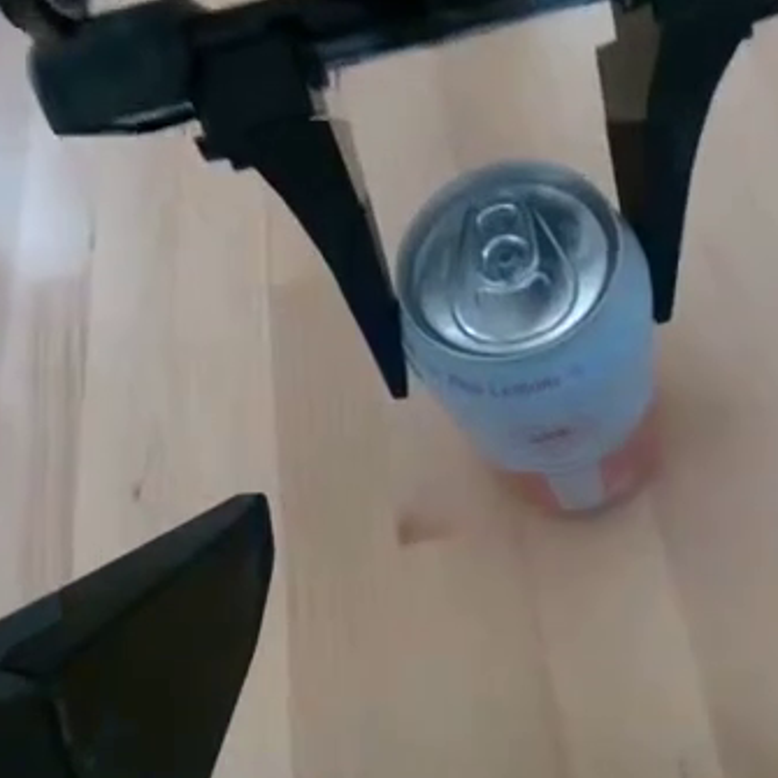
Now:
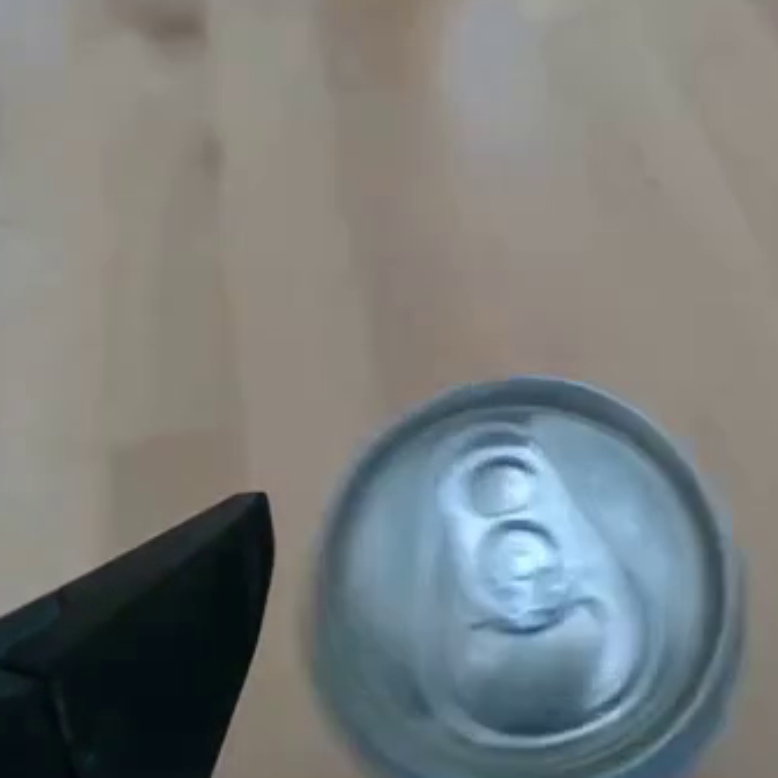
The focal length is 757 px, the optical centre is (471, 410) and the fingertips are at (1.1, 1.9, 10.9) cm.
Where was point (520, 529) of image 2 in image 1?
[506, 241]
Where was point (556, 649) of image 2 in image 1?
[524, 300]
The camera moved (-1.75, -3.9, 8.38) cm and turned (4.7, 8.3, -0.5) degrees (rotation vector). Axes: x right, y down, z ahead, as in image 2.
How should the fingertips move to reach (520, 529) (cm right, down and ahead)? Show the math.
In image 1: (506, 241)
Lens distortion: small
With the camera's turn undone = (506, 241) rotated by (-4.7, -8.3, 0.5) degrees = (397, 305)
Disparity in y = 305 − 529 = -224 px
Pixels from centre = 305 − 410 = -105 px
Depth = (focal length × move down − pixels from centre × move ahead) / disparity = (757 × (-3.9) − (-105) × 8.38) / (-224) = (-2952.3 − (-879.9)) / (-224) = -2072.4 / (-224) = 9.3 cm
Right of the camera = (x − centre x) × depth / focal length = (520 − 471) × 9.3 / 757 = 0.6 cm
Down from the camera = (y − centre y) × depth / focal length = (529 − 410) × 9.3 / 757 = 1.5 cm
From the fingertips = (right, down, depth) − fingertips = (0.6, 1.5, 9.3) − (1.1, 1.9, 10.9) = (-0.5, -0.4, -1.6) cm
If I closed now, would that point be between the fingertips? yes
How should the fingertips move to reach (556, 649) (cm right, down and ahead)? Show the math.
In image 1: (524, 300)
Lens distortion: small
With the camera's turn undone = (524, 300) rotated by (-4.7, -8.3, 0.5) degrees = (415, 363)
Disparity in y = 363 − 649 = -286 px
Pixels from centre = 363 − 410 = -47 px
Depth = (focal length × move down − pixels from centre × move ahead) / disparity = (757 × (-3.9) − (-47) × 8.38) / (-286) = (-2952.3 − (-393.86)) / (-286) = -2558.44 / (-286) = 8.9 cm
Right of the camera = (x − centre x) × depth / focal length = (556 − 471) × 8.9 / 757 = 1.0 cm
Down from the camera = (y − centre y) × depth / focal length = (649 − 410) × 8.9 / 757 = 2.8 cm
From the fingertips = (right, down, depth) − fingertips = (1.0, 2.8, 8.9) − (1.1, 1.9, 10.9) = (-0.1, 0.9, -2.0) cm
If I closed now, would that point be between the fingertips? yes
